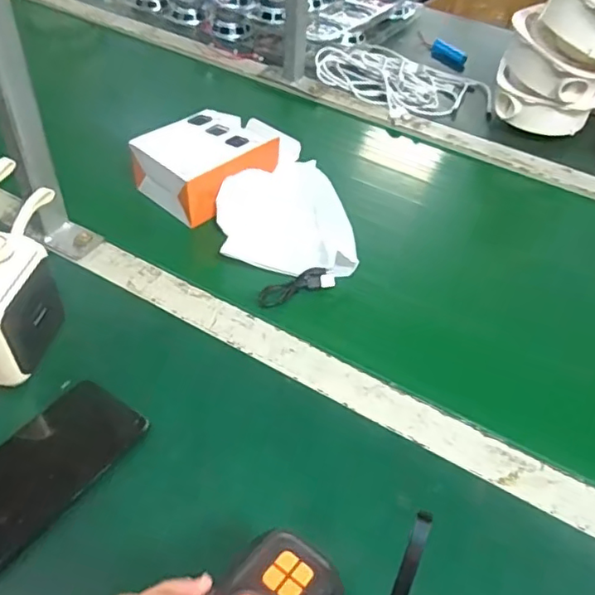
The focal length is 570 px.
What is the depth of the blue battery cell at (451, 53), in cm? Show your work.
Opposite edges: (431, 45), (464, 63)
True span ~ 6.2 cm
Span in pixels = sqrt((464 - 431)**2 + (63 - 45)**2) = 38 px
Depth = focal length * true span / span in pixels = 570 * 6.2 / 38 = 93.0 cm
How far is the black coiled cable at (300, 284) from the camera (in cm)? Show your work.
Opposite edges: (257, 300), (333, 275)
True span ~ 7.7 cm
Span in pixels = sqrt((333 - 257)**2 + (300 - 275)**2) = 80 px
Depth = focal length * true span / span in pixels = 570 * 7.7 / 80 = 54.9 cm
